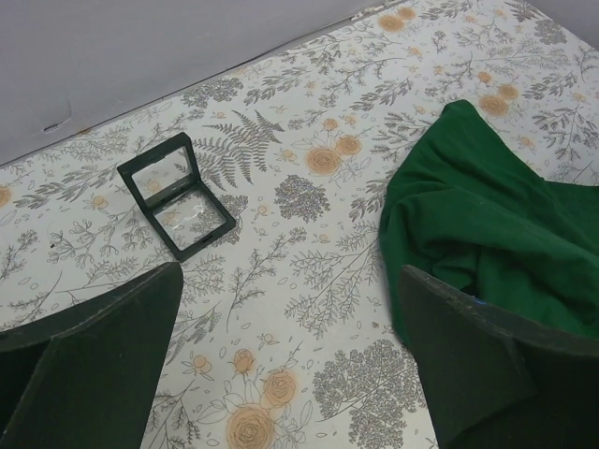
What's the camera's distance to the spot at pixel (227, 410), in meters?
0.307 meters, roughly.
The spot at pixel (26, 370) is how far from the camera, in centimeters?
That's 6.4 centimeters.
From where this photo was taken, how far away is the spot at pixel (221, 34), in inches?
The depth is 18.4 inches.
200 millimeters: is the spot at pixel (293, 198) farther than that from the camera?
Yes.
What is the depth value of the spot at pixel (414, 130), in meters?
Depth: 0.465 meters.
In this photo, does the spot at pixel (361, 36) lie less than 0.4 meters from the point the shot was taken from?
No.
